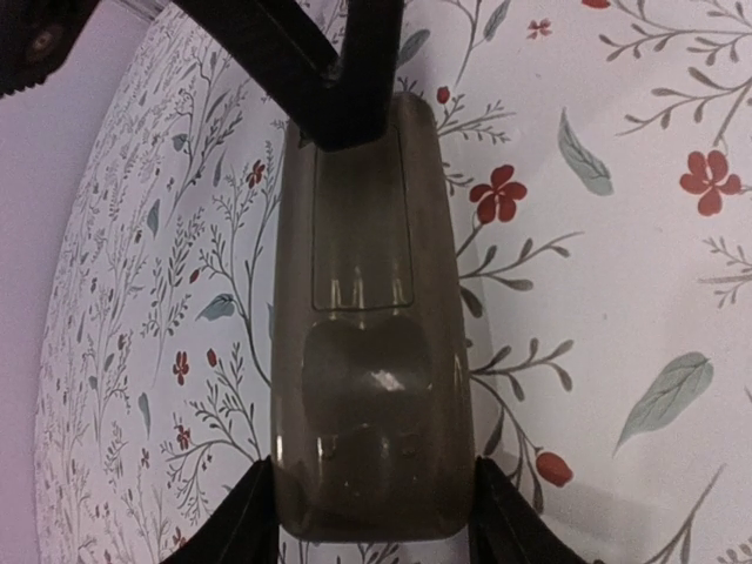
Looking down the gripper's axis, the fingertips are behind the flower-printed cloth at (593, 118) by 2 in.
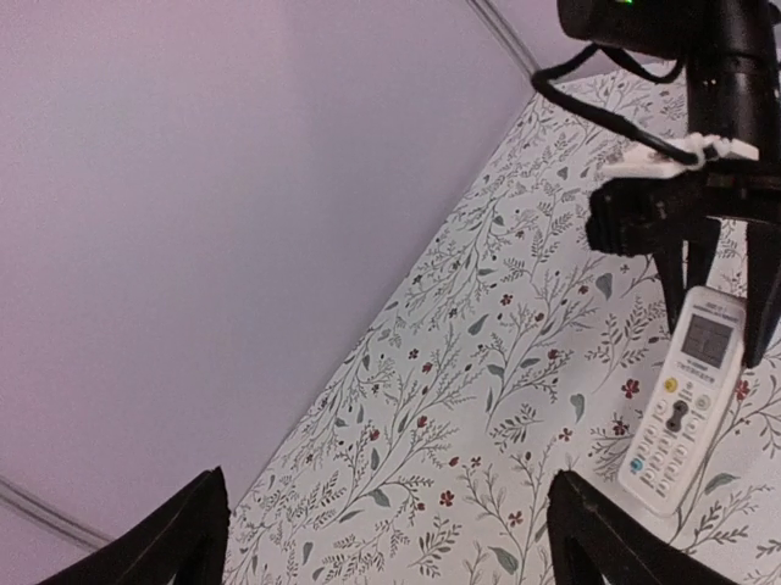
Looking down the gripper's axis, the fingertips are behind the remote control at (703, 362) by 3 in.
